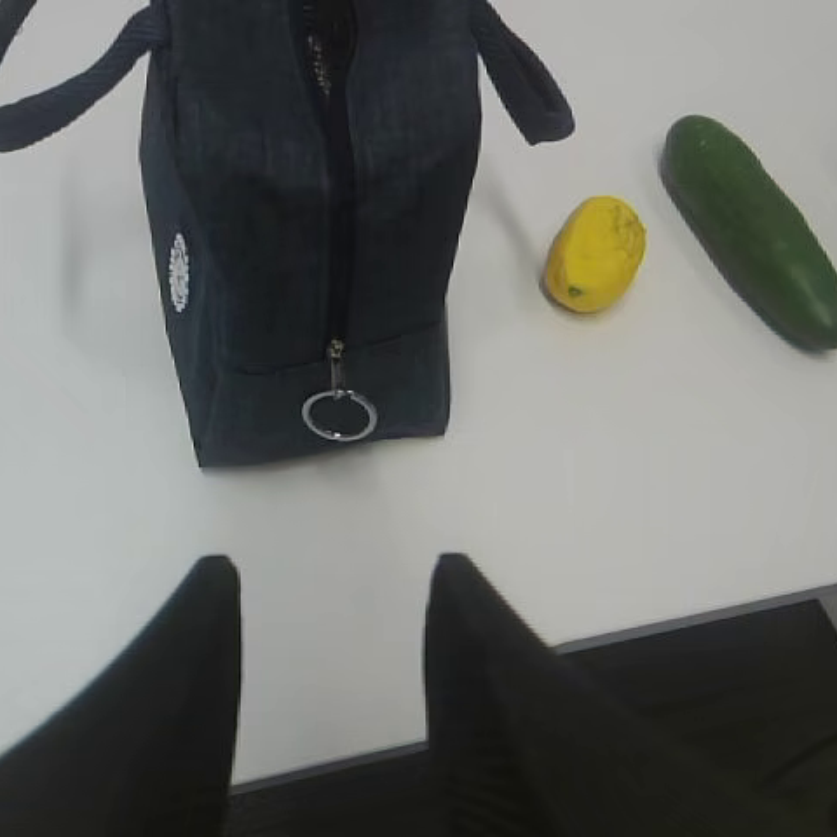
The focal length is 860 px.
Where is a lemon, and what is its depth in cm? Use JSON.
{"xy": [598, 248], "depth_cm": 48.4}
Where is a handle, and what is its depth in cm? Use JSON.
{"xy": [13, 126], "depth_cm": 34.5}
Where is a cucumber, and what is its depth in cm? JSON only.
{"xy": [757, 236], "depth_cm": 50.2}
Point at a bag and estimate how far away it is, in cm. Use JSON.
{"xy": [311, 140], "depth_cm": 30.6}
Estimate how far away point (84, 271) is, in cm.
51.2
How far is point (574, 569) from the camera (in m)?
0.41
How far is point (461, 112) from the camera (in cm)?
31.4
